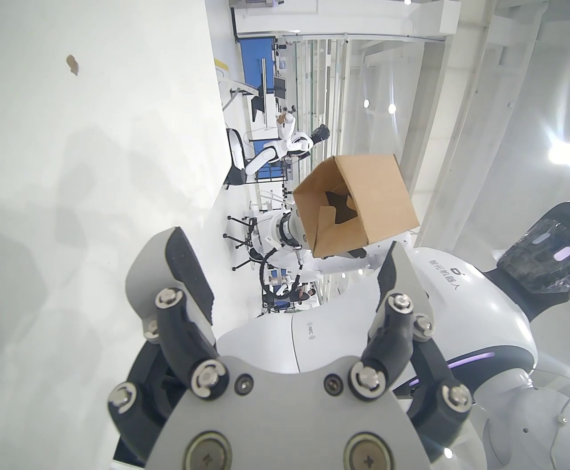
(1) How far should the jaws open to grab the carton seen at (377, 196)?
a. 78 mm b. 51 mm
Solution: a
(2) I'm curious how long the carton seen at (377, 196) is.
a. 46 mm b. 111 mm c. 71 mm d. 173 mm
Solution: b
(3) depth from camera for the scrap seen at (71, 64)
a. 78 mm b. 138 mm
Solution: b
